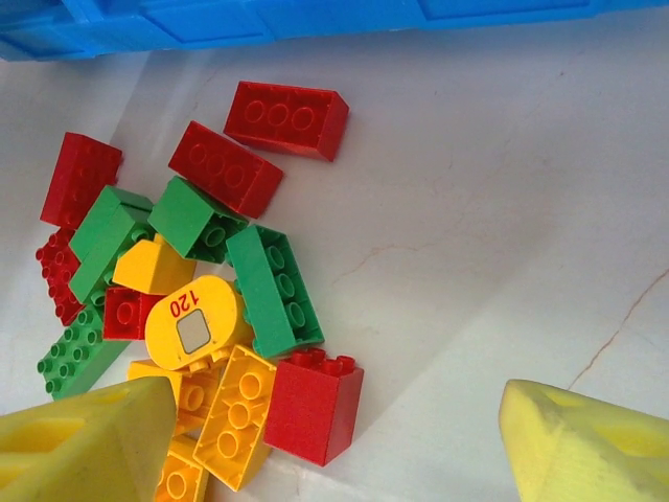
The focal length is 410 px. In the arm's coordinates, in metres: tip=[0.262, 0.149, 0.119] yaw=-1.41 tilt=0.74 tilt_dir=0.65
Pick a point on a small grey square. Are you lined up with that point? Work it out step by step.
Small grey square: at (194, 335)
Going straight down, the gripper lands at: (428, 358)
Error right in the image ≈ -0.112 m
Error up in the image ≈ 0.009 m
Image right, in the arm's axes = (cos(yaw), sin(yaw)) = (cos(-1.41), sin(-1.41)) = (0.160, -0.987)
Image up, in the arm's axes = (-sin(yaw), cos(yaw)) = (0.987, 0.160)
Move = error right × image right + error up × image up = -0.112 × (0.160, -0.987) + 0.009 × (0.987, 0.160) = (-0.009, 0.112) m
Target = tip + move = (0.262, 0.149) + (-0.009, 0.112) = (0.253, 0.261) m
Distance to move = √((-0.009)² + 0.112²) = 0.112 m
Lined up (within 0.02 m)? 0.112 ≥ 0.02, so no
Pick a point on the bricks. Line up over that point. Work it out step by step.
Bricks: at (273, 290)
Going straight down, the gripper lands at: (428, 358)
Error right in the image ≈ -0.066 m
Error up in the image ≈ 0.031 m
Image right, in the arm's axes = (cos(yaw), sin(yaw)) = (cos(-1.41), sin(-1.41)) = (0.160, -0.987)
Image up, in the arm's axes = (-sin(yaw), cos(yaw)) = (0.987, 0.160)
Move = error right × image right + error up × image up = -0.066 × (0.160, -0.987) + 0.031 × (0.987, 0.160) = (0.020, 0.070) m
Target = tip + move = (0.262, 0.149) + (0.020, 0.070) = (0.282, 0.219) m
Distance to move = √(0.020² + 0.070²) = 0.073 m
Lined up before moving (within 0.02 m)? 0.073 ≥ 0.02, so no
